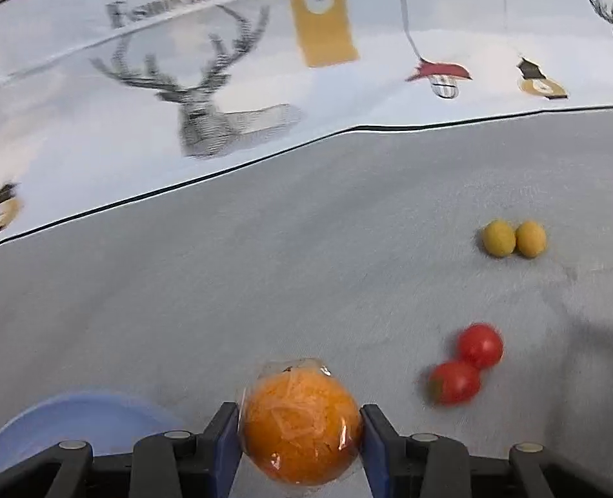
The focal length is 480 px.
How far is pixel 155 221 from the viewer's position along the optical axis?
393 millimetres

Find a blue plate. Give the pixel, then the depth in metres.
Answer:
(14, 442), 0.256 metres

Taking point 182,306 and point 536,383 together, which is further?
point 182,306

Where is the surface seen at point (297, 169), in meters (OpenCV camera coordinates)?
(-0.008, -0.069, 0.415)

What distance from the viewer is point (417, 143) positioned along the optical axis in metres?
0.430

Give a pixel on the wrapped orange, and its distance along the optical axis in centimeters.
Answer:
(300, 427), 12.1 centimeters

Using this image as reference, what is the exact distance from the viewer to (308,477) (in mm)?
119

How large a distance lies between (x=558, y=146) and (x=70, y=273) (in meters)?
0.470

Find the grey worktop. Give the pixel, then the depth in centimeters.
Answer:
[252, 269], 35.6 centimeters

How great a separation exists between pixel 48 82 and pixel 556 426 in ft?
1.877

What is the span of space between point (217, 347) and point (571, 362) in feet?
0.814

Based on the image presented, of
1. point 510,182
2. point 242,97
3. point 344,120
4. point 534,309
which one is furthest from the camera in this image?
point 242,97

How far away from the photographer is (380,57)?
1.664 ft

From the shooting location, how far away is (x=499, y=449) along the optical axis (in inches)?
10.24

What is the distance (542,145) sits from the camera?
0.429 m

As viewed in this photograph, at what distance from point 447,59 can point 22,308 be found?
0.499 meters

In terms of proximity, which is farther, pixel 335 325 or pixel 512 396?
pixel 335 325

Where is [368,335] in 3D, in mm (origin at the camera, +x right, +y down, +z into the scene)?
(42, 58, 319)

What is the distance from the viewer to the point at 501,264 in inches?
13.67

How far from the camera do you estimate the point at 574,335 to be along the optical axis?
0.304m
